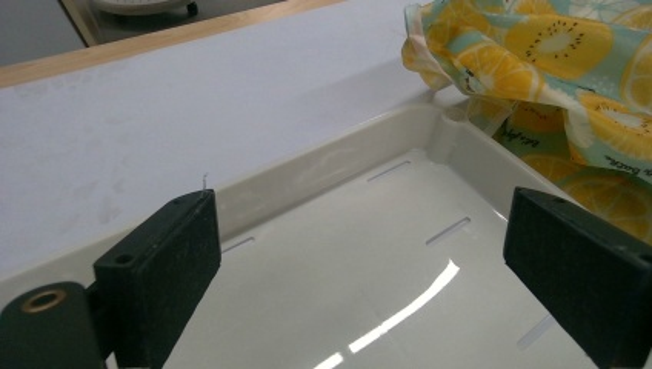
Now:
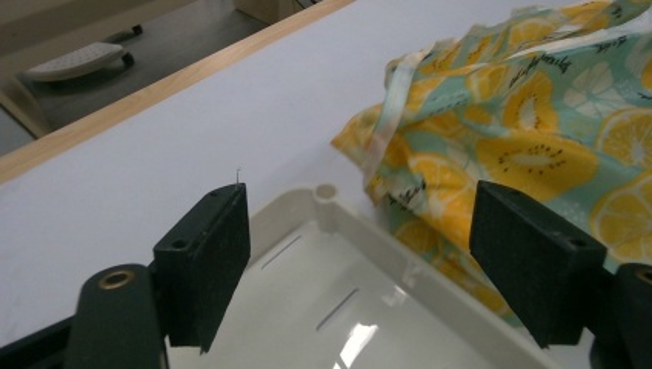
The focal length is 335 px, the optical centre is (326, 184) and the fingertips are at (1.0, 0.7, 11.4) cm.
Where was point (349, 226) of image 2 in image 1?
[470, 156]
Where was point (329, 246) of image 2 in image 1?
[437, 177]
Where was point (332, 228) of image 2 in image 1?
[445, 159]
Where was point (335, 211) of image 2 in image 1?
[462, 137]
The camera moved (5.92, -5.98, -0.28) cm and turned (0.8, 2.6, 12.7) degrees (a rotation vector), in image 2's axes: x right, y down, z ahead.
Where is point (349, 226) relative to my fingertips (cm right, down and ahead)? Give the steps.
Same point in image 1: (470, 156)
Lens distortion: small
With the camera's turn undone = (470, 156) rotated by (-0.8, -2.6, -12.7) degrees = (443, 132)
Shift in x = 443 − 349 = 94 px
Pixels from centre = 443 − 326 = 117 px
Depth = (focal length × move right − pixels from centre × move ahead) ÷ shift = (335 × 5.92 − 117 × (-0.28)) ÷ 94 = (1983.2 − (-32.76)) ÷ 94 = 2015.96 ÷ 94 = 21.4 cm
Right of the camera = (x − centre x) × depth ÷ focal length = (349 − 326) × 21.4 ÷ 335 = 1.5 cm
Down from the camera = (y − centre y) × depth ÷ focal length = (226 − 184) × 21.4 ÷ 335 = 2.7 cm
Offset = (right, down, depth) − fingertips = (1.5, 2.7, 21.4) − (1.0, 0.7, 11.4) = (0.5, 2.0, 10.0) cm
Is that point where the fingertips would close? no
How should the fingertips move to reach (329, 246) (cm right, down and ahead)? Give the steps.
Same point in image 1: (437, 177)
Lens distortion: small
With the camera's turn undone = (437, 177) rotated by (-0.8, -2.6, -12.7) degrees = (417, 159)
Shift in x = 417 − 329 = 88 px
Pixels from centre = 417 − 326 = 91 px
Depth = (focal length × move right − pixels from centre × move ahead) ÷ shift = (335 × 5.92 − 91 × (-0.28)) ÷ 88 = (1983.2 − (-25.48)) ÷ 88 = 2008.68 ÷ 88 = 22.8 cm
Right of the camera = (x − centre x) × depth ÷ focal length = (329 − 326) × 22.8 ÷ 335 = 0.2 cm
Down from the camera = (y − centre y) × depth ÷ focal length = (246 − 184) × 22.8 ÷ 335 = 4.2 cm
Offset = (right, down, depth) − fingertips = (0.2, 4.2, 22.8) − (1.0, 0.7, 11.4) = (-0.8, 3.5, 11.4) cm
Is that point where the fingertips would close? no
